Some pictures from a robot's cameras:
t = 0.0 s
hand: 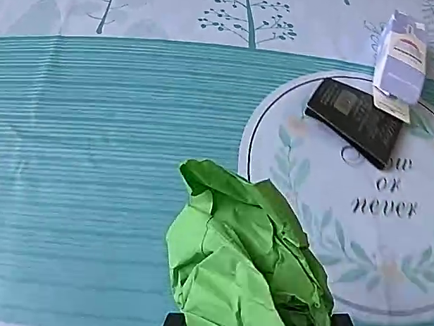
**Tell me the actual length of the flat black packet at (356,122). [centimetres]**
About 7.2 cm

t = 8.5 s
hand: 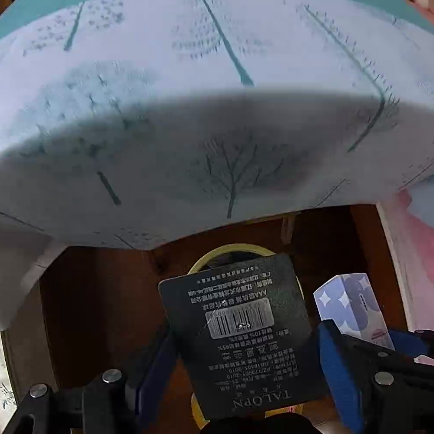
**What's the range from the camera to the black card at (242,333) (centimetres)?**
About 10.2 cm

